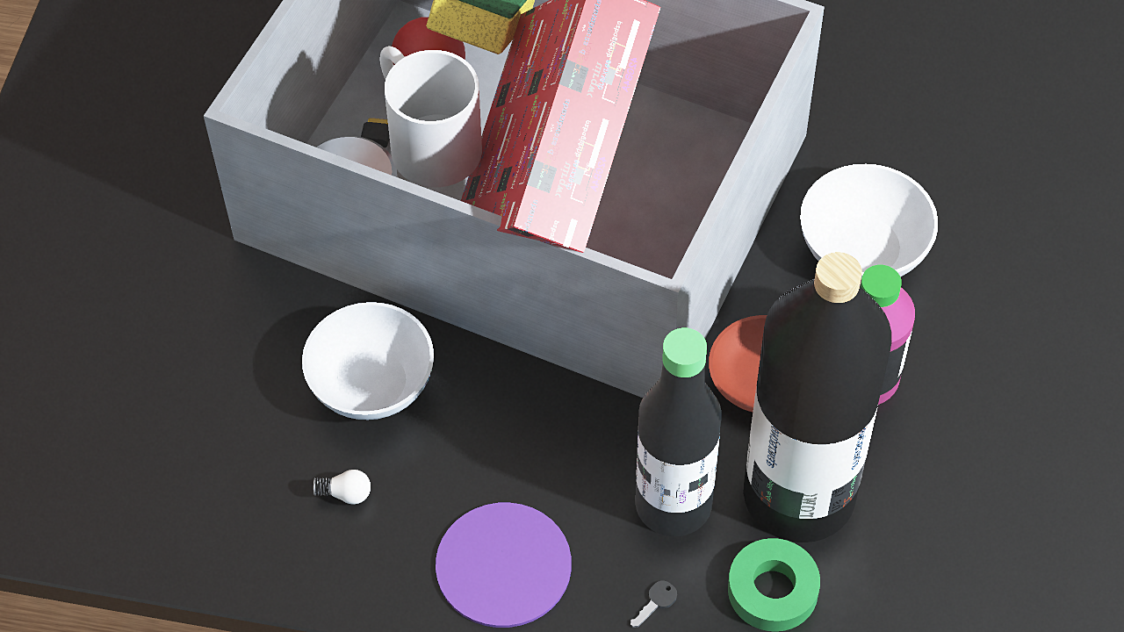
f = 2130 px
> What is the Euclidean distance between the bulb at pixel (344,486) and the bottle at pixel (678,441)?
~0.9 ft
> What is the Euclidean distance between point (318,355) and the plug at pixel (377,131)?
~0.8 ft
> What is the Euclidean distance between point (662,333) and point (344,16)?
~1.4 ft
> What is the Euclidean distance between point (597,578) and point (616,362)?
~0.6 ft
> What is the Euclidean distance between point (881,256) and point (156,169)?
~2.0 ft
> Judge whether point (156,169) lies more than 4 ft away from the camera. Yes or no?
yes
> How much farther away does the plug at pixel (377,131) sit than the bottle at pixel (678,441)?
~1.0 ft
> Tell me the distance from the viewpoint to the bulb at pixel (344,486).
~5.4 ft
